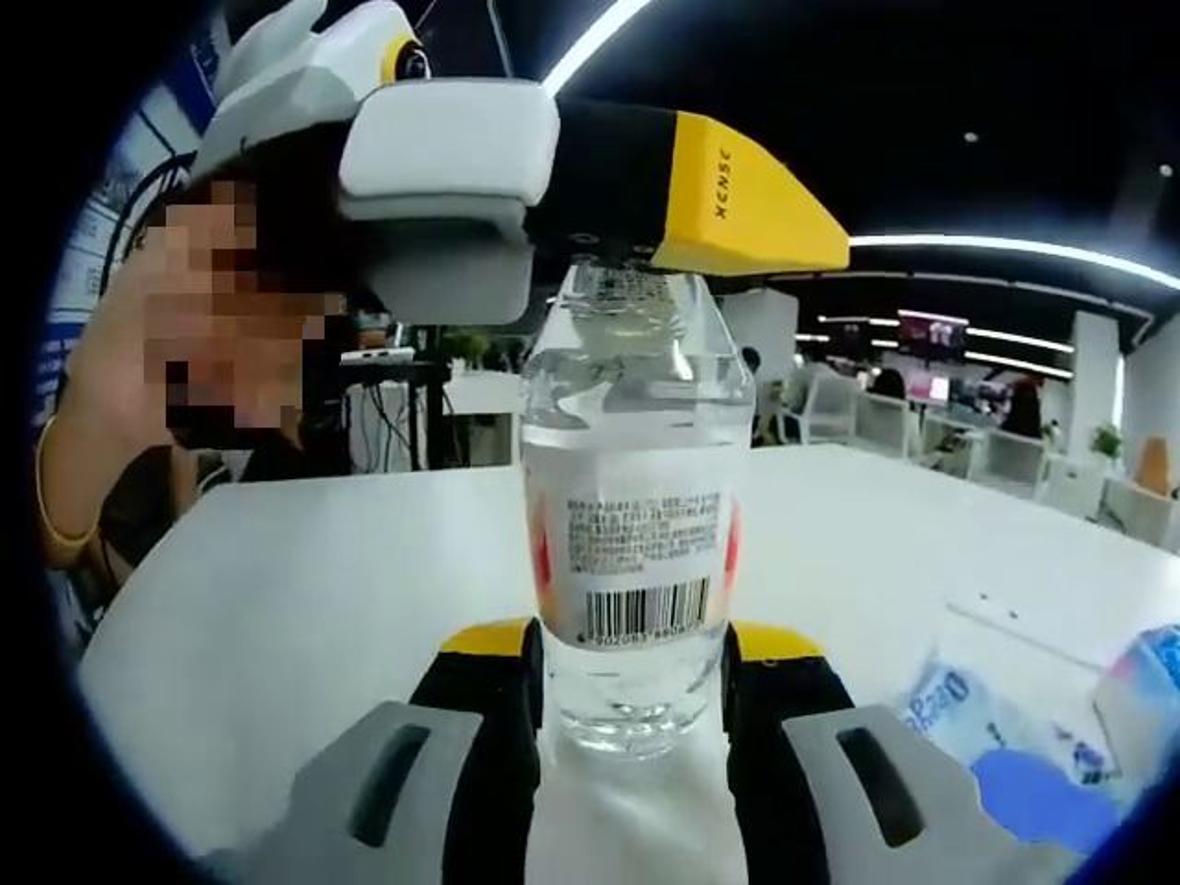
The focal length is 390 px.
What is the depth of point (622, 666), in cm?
8.4
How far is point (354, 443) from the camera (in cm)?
137.8
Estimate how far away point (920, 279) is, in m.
3.70
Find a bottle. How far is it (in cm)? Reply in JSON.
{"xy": [637, 424], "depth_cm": 7.2}
